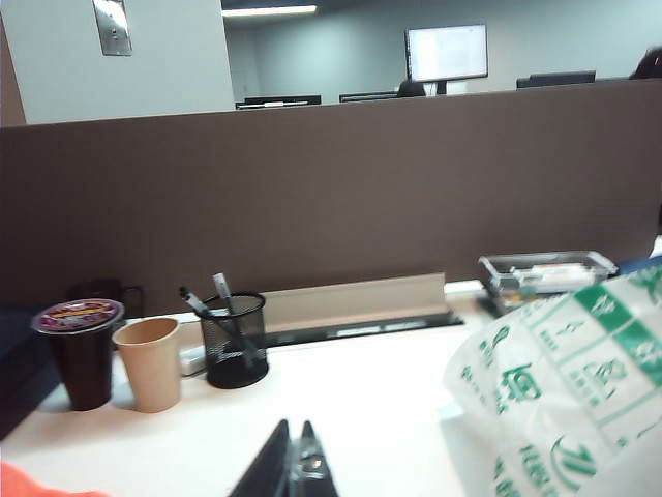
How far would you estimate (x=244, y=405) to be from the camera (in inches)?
21.90

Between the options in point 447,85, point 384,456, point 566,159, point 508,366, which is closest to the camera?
point 508,366

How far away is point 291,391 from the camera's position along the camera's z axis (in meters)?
0.578

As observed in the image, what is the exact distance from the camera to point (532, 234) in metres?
0.839

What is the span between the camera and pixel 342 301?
0.791 metres

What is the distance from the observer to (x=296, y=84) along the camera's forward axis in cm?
499.3

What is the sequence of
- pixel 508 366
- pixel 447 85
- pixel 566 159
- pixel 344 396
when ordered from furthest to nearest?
1. pixel 447 85
2. pixel 566 159
3. pixel 344 396
4. pixel 508 366

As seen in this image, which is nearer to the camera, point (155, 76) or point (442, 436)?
point (442, 436)

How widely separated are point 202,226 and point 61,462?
38.3 centimetres

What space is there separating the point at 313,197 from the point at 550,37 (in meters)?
4.797

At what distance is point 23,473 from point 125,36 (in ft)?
6.473

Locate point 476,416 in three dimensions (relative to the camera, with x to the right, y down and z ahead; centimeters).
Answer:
(11.4, 14.0, 39.5)

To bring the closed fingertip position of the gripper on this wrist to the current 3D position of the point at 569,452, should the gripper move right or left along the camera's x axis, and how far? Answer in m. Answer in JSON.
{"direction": "right", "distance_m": 0.156}

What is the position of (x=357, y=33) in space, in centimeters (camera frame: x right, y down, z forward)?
(18.1, -224.1, 489.1)

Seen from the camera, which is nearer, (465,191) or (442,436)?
(442,436)

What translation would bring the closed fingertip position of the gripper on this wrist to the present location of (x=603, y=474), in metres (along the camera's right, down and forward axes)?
(0.159, 0.089, 0.172)

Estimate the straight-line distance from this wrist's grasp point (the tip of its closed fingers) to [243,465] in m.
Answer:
0.409

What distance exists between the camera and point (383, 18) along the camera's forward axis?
4867 millimetres

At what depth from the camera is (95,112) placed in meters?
1.947

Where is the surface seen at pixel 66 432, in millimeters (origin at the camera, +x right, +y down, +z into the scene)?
(-306, 204, 528)

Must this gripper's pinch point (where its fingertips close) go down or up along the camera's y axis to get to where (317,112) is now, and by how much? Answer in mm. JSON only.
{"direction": "up", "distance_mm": 254}

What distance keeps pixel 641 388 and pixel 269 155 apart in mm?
588

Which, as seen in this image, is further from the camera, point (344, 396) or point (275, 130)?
point (275, 130)

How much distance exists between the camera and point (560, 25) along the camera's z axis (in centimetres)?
456.4

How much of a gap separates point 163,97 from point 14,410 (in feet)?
6.081

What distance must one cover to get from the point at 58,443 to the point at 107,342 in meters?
0.115

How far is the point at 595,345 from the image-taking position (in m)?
0.337
